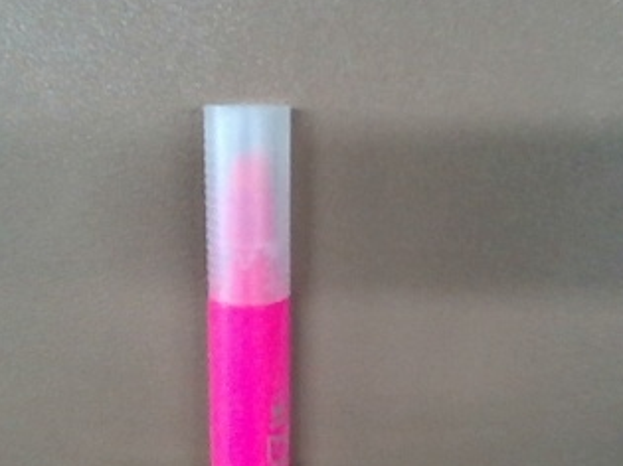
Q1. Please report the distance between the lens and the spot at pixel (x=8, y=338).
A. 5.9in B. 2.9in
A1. A.

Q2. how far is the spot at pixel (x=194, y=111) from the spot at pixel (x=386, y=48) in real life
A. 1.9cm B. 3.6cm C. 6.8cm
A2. B.

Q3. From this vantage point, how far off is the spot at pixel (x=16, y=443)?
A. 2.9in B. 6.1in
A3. B.

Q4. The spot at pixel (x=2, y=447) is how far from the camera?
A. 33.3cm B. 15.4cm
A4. B.

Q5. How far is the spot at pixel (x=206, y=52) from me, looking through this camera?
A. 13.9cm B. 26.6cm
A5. A.

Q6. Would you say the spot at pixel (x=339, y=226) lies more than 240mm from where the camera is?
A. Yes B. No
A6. B.

